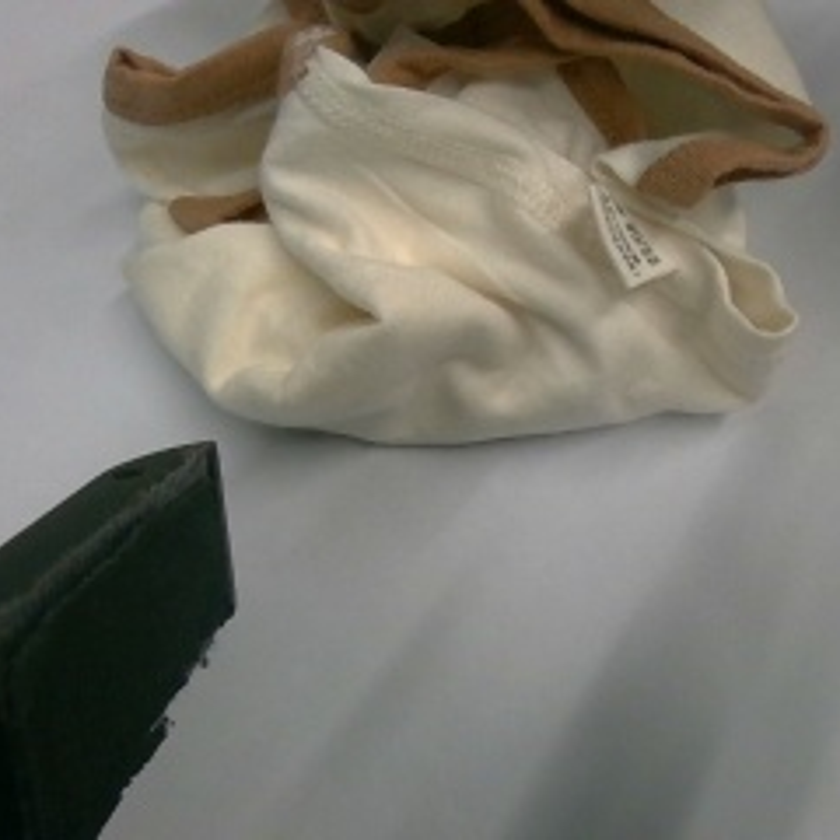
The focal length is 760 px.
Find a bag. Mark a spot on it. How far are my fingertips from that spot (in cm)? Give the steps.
Where the fingertips would meet: pixel (593, 470), depth ≈ 11.4 cm
Bag: pixel (488, 299), depth ≈ 13.9 cm
Ahead = object depth - fingertip depth = 13.9 - 11.4 = 2.5 cm
Right of the fingertips ≈ -1.7 cm
Down from the fingertips ≈ -3.0 cm
Straight-line distance = √(ahead² + right² + down²) = √(2.5² + (-1.7)² + (-3.0)²) = 4.3 cm
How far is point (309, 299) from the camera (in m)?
0.146
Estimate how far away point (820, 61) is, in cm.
25.2
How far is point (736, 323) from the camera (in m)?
0.146
